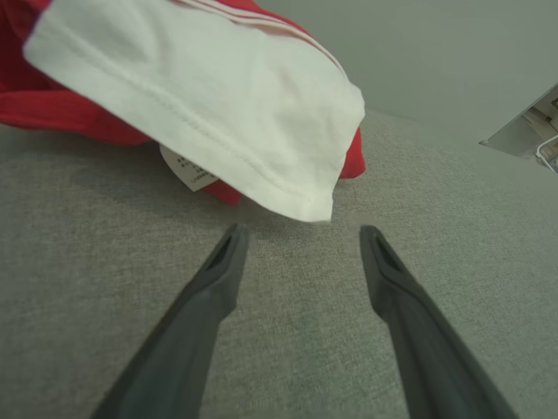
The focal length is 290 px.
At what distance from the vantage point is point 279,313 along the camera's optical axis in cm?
13.1

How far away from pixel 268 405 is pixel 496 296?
0.613 feet

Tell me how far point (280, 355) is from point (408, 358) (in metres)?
0.07

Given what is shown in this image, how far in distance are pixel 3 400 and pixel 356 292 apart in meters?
0.15

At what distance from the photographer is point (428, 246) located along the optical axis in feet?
0.66

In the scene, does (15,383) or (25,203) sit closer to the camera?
(15,383)

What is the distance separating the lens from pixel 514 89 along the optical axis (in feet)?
2.52

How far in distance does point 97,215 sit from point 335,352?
0.13m

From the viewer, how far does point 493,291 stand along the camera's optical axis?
0.659 ft

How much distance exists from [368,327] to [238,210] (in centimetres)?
9.1

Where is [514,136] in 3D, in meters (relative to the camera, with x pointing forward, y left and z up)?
(2.523, -2.219, 0.689)

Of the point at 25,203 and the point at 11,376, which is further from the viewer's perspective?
the point at 25,203

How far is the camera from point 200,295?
0.08 meters

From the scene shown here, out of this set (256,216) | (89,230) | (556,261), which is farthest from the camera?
(556,261)

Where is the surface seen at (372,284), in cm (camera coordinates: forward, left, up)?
(8.6, -2.9, -2.3)

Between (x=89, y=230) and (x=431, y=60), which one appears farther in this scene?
(x=431, y=60)

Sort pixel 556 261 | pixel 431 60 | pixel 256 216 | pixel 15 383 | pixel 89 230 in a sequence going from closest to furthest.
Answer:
pixel 15 383, pixel 89 230, pixel 256 216, pixel 556 261, pixel 431 60

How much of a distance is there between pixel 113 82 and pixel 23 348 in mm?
99

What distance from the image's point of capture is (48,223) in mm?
128

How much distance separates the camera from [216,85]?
0.365 ft

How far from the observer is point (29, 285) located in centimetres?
11.3

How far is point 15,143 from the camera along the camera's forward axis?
5.99 inches

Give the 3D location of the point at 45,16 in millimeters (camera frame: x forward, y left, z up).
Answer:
(89, 75, 62)
